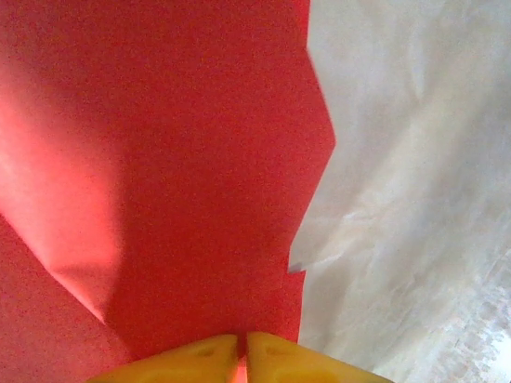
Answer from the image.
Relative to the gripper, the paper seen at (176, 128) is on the left.
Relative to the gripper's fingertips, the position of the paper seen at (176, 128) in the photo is higher.
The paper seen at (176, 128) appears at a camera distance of 0.06m.
